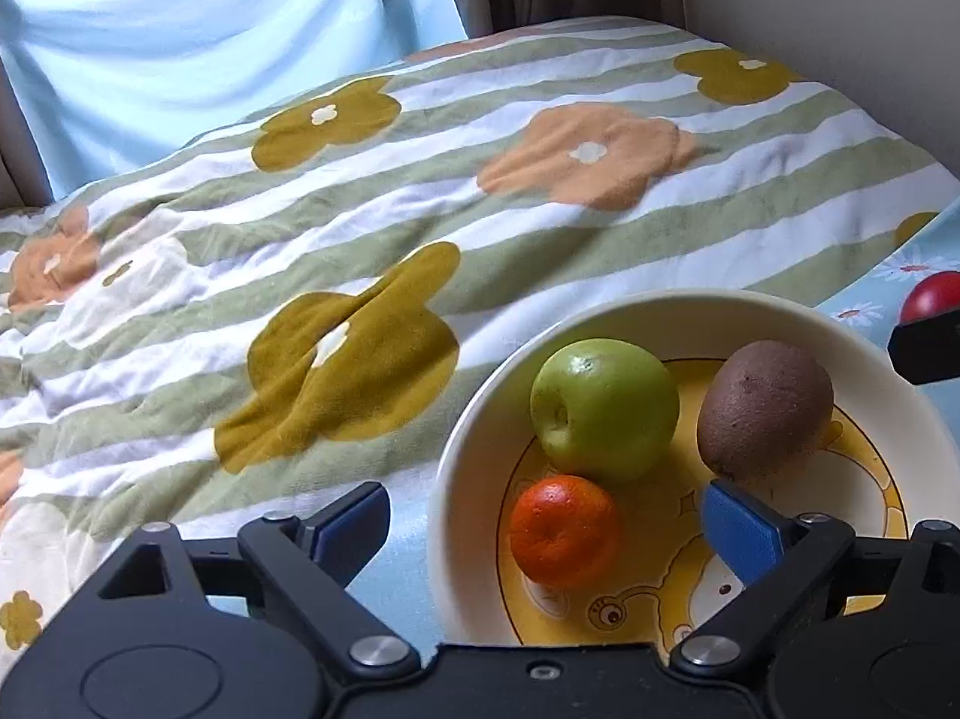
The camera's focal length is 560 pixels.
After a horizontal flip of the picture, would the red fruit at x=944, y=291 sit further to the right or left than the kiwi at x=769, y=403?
Left
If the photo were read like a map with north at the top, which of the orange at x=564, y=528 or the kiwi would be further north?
The kiwi
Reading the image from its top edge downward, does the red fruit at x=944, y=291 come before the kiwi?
Yes
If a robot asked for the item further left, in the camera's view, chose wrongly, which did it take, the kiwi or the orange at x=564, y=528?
The kiwi
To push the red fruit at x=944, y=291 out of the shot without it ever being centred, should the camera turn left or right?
Left
